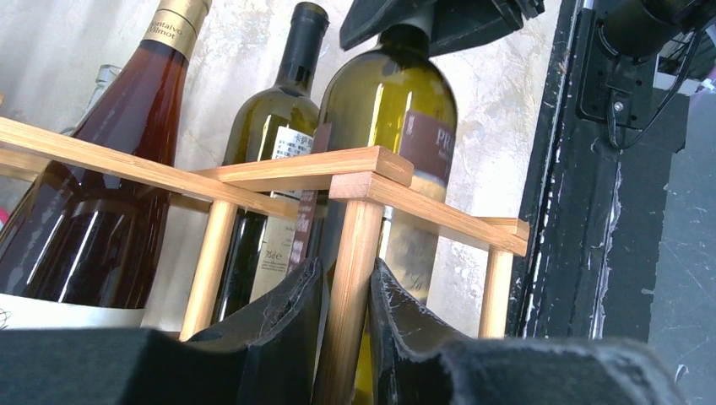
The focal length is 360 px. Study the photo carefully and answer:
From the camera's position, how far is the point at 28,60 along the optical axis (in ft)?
1.228

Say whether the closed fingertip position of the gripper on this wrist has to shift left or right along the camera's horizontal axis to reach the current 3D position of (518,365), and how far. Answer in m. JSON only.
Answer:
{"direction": "right", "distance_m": 0.021}

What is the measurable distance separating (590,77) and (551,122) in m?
0.063

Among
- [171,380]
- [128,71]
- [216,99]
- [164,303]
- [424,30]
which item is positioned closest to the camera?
[171,380]

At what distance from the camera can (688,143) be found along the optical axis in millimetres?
365

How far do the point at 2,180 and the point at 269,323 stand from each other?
430 mm

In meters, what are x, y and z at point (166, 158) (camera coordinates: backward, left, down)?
(-0.224, 0.122, -0.030)

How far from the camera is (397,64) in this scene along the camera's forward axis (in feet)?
0.590

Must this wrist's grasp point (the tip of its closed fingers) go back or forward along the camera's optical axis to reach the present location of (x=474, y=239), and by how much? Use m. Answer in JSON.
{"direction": "forward", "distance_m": 0.021}

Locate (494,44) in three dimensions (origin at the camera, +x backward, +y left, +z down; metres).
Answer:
(-0.391, -0.142, -0.175)

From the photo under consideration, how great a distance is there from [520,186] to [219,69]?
33.2 cm

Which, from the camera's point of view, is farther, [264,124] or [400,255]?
[264,124]

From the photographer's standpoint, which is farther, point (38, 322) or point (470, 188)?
point (470, 188)

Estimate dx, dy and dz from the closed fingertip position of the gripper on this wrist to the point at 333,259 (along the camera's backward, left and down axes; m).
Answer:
(-0.008, 0.005, -0.002)

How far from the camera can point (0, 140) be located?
133 millimetres

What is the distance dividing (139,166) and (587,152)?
15.28 inches

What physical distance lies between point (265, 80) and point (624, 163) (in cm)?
37.5

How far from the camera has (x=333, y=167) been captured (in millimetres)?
130

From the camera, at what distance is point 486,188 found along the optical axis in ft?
1.186

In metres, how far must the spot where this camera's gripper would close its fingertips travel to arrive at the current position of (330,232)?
0.021

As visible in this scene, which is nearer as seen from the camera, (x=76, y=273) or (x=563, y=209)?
(x=76, y=273)

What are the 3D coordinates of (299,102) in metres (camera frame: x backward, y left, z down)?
(-0.268, 0.047, -0.076)

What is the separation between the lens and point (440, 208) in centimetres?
14.3

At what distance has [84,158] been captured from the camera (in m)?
0.149

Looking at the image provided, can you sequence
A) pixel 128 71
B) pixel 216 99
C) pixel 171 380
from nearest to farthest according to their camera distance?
pixel 171 380
pixel 128 71
pixel 216 99

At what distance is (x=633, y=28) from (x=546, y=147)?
0.439ft

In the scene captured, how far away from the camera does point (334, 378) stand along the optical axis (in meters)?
0.115
